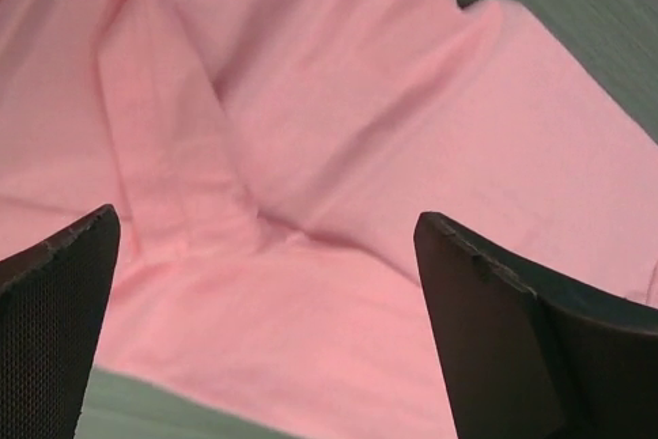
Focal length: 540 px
How far does the hand have to reach forward to get level with the pink cloth at x=235, y=55?
A) 6.6 cm
B) 9.6 cm
C) 13.9 cm
D) 20.2 cm
C)
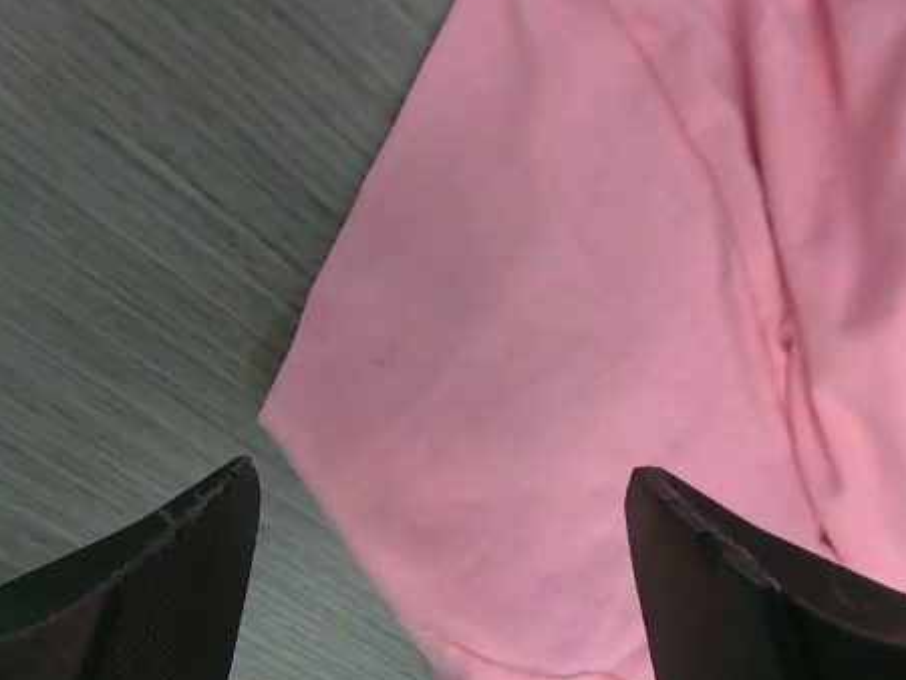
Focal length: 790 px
How far does the hand have to reach forward to get level with the pink cloth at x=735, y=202?
A) 25.5 cm
B) 14.5 cm
C) 8.3 cm
D) 44.6 cm
C)
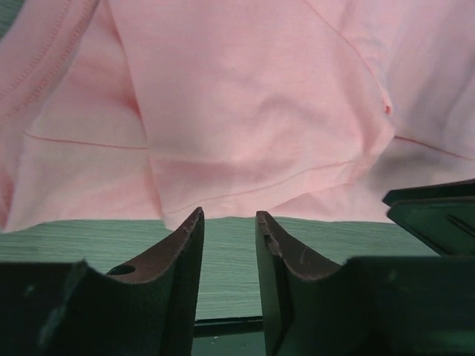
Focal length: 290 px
How far does the hand have to reach forward to get level with the light pink t-shirt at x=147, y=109?
A) 2.5 cm
B) 12.1 cm
C) 5.5 cm
C)
